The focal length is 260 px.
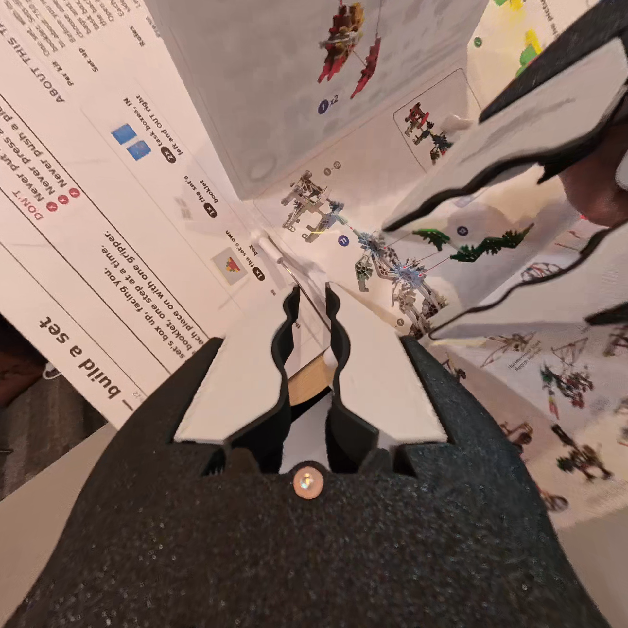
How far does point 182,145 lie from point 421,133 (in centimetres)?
15.0

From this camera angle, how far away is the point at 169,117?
14.4 cm

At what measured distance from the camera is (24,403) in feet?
4.976

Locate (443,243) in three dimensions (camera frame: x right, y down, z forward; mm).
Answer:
(83, -45, 169)

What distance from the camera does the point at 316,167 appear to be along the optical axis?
162mm

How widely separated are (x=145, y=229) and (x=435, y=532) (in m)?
0.173

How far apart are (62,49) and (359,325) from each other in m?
0.200

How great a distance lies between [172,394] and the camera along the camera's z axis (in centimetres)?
7.4

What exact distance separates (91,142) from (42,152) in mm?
23

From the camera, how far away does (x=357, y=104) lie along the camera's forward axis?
0.160m

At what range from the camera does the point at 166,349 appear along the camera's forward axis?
151 mm

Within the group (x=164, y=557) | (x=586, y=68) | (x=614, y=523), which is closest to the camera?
(x=164, y=557)

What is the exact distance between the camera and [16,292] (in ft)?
0.441

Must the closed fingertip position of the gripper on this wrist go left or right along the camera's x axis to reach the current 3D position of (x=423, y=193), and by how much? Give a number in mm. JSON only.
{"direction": "right", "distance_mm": 56}

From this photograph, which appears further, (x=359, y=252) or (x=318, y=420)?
(x=318, y=420)

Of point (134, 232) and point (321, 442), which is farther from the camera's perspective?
point (321, 442)

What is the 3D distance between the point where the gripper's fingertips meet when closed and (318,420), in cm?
21.0

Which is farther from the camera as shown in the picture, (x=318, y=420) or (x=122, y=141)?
(x=318, y=420)

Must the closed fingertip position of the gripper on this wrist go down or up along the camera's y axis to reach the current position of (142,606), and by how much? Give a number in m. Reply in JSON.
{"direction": "down", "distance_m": 0.057}

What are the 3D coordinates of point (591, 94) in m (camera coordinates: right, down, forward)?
(0.095, -0.075, 0.090)

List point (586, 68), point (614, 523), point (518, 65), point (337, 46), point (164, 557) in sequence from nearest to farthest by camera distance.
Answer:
point (164, 557)
point (586, 68)
point (337, 46)
point (518, 65)
point (614, 523)

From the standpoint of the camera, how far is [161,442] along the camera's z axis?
0.204 feet

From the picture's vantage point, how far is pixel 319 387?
0.572ft

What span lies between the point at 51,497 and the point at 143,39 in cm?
51.9

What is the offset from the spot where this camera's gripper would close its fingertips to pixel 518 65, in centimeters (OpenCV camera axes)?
(14.6, -16.2, 3.6)

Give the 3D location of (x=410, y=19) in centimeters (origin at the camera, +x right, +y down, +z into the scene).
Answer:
(5.3, -16.2, 14.5)

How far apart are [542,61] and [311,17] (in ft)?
0.296
